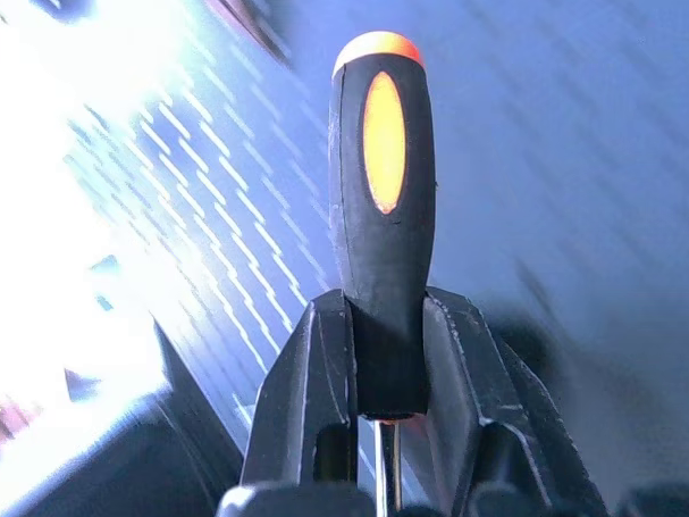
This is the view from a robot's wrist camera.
Input: In three-dimensional space, how far apart are the screwdriver at column 381, row 217 and the point at column 412, row 244?
Output: ~8 mm
Input: What distance is there between the point at column 116, row 211 and the point at column 570, row 456?
Output: ~415 mm
Input: Which sits further from the lens, the point at column 116, row 211 or the screwdriver at column 381, row 217?
Output: the point at column 116, row 211
Input: Is the point at column 360, row 218 less than 40 mm out from the lens? Yes or no?
Output: no
Input: Nearer to camera: the point at column 412, row 244, or the point at column 517, row 411?
Output: the point at column 517, row 411
Input: How far is the point at column 324, row 338 located from the point at column 517, row 411?
Output: ~33 mm
Input: Now find how far the point at column 422, row 364 is from the point at column 360, row 218.
Output: ~31 mm
Input: Under 30 mm from the camera, the point at column 570, row 456? Yes or no?
Output: no
